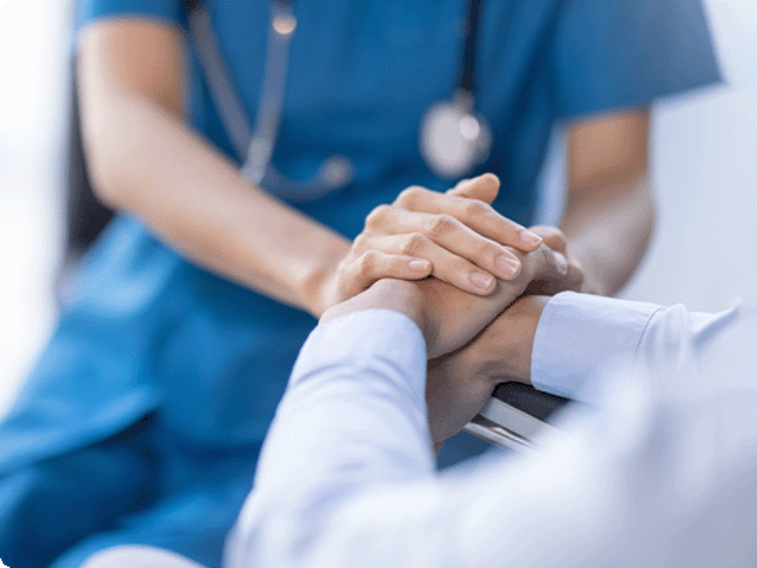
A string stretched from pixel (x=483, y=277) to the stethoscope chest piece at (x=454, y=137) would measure 248 millimeters.
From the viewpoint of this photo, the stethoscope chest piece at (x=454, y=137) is 897 millimeters away.
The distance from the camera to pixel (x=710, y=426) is 519 millimeters.
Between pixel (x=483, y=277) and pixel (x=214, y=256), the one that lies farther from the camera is pixel (x=214, y=256).
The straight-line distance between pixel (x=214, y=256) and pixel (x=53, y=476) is 208 millimeters.
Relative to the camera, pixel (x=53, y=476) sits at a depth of 774 millimeters.
